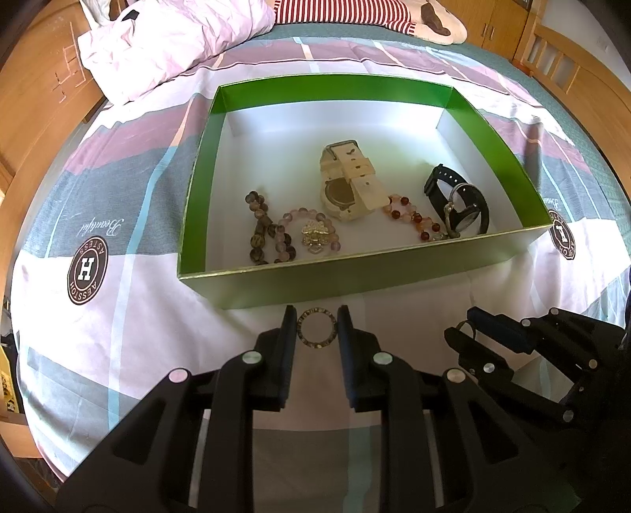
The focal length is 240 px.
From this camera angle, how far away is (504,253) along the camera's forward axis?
16.4 cm

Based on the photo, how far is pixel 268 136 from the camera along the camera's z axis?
0.256 metres

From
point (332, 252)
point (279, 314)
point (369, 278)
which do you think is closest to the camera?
point (369, 278)

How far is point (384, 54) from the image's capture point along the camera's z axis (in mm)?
423

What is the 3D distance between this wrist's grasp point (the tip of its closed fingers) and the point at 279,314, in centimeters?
5.0

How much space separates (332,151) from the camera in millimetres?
169

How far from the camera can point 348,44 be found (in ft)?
1.449

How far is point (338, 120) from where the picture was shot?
258mm

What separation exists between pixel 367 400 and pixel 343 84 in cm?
27.0

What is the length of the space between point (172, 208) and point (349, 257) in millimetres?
193

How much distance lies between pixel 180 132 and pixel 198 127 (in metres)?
0.028

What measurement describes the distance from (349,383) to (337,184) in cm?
16.9

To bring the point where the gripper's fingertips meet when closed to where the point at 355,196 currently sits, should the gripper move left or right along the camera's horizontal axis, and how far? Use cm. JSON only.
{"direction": "right", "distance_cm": 2.8}

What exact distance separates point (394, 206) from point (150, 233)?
23.8cm

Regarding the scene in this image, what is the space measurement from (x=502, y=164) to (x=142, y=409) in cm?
30.8

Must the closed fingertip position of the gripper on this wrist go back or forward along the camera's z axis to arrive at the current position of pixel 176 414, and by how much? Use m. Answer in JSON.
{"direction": "back", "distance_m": 0.082}

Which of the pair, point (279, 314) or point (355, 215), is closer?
point (279, 314)

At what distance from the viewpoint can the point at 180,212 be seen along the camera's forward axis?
210 millimetres

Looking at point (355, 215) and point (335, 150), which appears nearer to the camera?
point (335, 150)

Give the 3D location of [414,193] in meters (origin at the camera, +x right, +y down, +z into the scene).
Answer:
(0.099, -0.057, 0.223)

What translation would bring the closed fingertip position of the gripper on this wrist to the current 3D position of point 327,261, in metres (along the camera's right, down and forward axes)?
(0.006, -0.030, -0.018)

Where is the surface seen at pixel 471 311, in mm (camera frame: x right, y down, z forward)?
(116, 45, 149)

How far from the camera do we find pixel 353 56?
0.399 meters

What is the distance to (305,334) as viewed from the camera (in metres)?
0.125

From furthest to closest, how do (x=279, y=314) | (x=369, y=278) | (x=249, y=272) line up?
(x=279, y=314) → (x=369, y=278) → (x=249, y=272)

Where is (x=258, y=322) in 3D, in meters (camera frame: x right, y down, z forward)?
(-0.041, 0.052, 0.169)

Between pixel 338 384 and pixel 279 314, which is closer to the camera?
pixel 338 384
